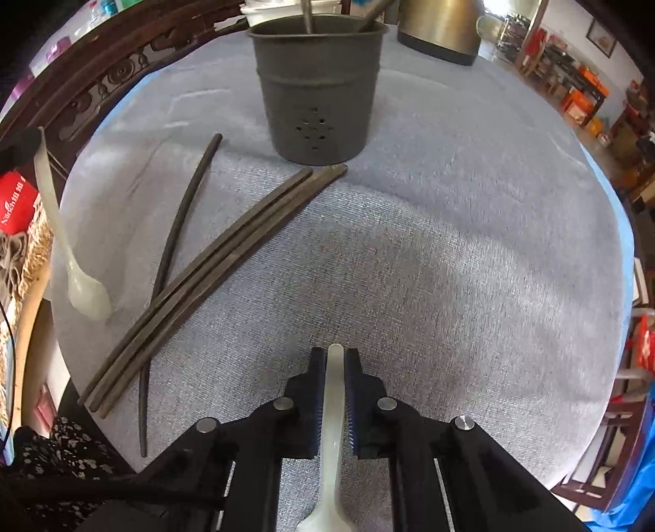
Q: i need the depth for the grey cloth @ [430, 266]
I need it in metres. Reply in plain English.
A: The grey cloth @ [430, 266] lies at roughly 0.136 metres from the camera.
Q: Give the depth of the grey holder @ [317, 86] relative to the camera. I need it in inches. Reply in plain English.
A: From the viewpoint of this photo, the grey holder @ [317, 86] is 4.2 inches away.
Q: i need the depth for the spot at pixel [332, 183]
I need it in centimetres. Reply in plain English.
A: From where the picture was taken, the spot at pixel [332, 183] is about 15.2 centimetres away.
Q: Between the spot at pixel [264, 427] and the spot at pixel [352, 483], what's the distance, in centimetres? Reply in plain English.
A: The spot at pixel [264, 427] and the spot at pixel [352, 483] are 7.9 centimetres apart.
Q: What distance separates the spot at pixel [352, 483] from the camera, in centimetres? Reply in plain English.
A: The spot at pixel [352, 483] is at a depth of 10.4 centimetres.
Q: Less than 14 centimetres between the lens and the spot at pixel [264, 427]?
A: Yes
